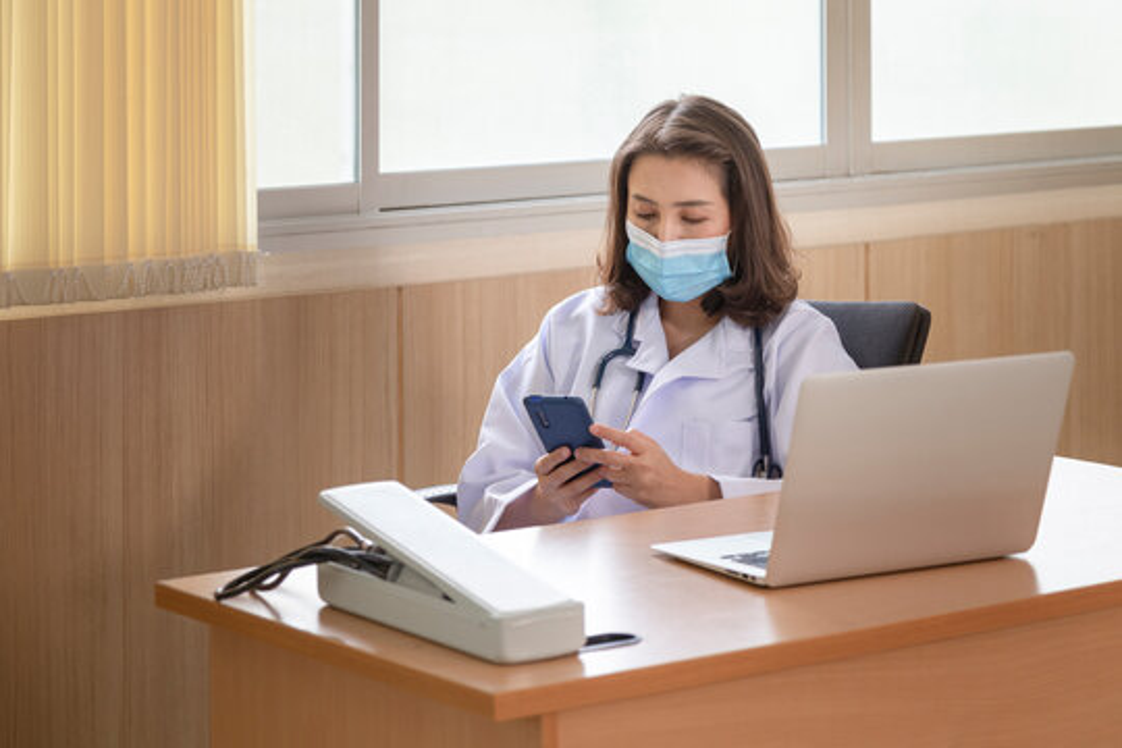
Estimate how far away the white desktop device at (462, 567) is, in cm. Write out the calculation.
Edges: (339, 517), (583, 604)
Actual size: about 27.1 cm
Apparent size = sqrt((583 - 339)^2 + (604 - 517)^2) = 259 px
Focal length: about 3190 px
Depth = focal length * actual size / apparent size = 3190 * 27.1 / 259 = 333.8 cm
